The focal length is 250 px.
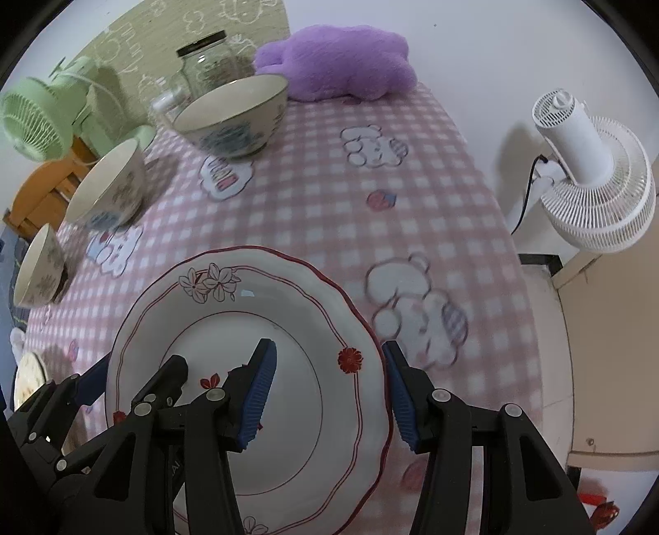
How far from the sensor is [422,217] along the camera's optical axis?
0.602 feet

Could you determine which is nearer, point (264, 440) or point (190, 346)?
point (264, 440)

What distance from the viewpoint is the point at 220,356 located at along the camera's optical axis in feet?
0.42

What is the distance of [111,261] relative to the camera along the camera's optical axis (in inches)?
8.26

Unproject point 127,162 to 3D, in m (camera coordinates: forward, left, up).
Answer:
(0.169, 0.195, 0.117)

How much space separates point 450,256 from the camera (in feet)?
0.55

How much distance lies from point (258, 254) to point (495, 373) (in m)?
0.16

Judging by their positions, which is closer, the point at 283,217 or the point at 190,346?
the point at 190,346

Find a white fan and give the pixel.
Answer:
[593, 177]

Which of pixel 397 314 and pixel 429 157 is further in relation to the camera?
pixel 429 157

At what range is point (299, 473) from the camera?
0.09 m

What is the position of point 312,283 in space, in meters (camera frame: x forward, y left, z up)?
(0.116, 0.007, -0.001)

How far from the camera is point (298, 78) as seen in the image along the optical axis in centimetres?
24.8

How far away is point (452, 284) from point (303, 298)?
105 millimetres

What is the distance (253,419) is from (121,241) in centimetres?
27.8

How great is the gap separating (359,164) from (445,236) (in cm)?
10.3

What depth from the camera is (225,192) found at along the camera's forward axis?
22.1 cm

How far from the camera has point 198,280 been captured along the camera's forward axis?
0.13 m
